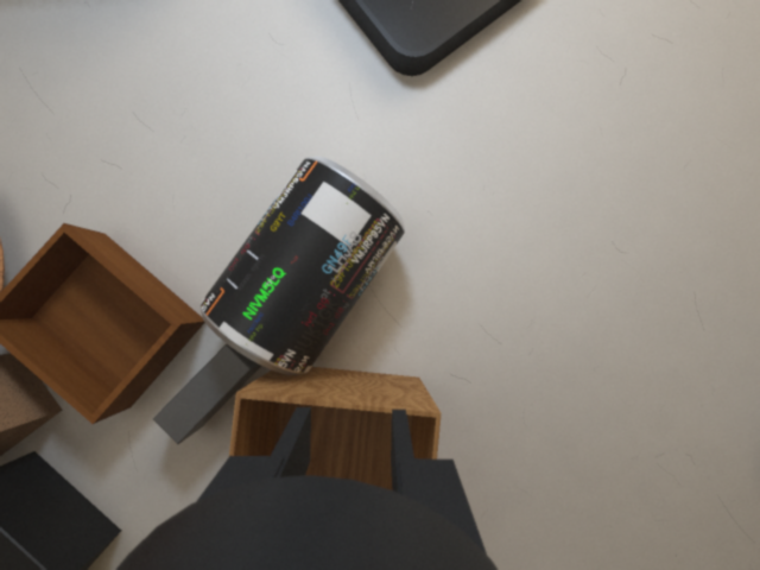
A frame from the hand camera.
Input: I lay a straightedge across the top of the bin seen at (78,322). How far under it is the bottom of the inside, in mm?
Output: 32
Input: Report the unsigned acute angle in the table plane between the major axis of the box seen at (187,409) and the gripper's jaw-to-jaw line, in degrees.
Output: 47
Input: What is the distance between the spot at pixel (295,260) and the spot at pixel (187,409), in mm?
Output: 118
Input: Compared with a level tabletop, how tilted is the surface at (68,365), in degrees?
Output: 90
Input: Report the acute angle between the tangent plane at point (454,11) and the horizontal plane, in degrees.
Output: 0
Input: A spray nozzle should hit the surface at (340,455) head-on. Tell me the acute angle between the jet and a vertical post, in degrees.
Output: 0
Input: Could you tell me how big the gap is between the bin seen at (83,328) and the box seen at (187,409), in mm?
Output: 24
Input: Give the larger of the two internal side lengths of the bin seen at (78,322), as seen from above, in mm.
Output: 86
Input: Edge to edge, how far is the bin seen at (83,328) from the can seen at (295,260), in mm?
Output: 18
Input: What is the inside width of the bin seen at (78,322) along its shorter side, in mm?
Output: 70
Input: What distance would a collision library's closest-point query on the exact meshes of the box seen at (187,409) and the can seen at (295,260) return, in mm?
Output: 11
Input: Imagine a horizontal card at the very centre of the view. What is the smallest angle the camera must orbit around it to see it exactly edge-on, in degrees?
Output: 87
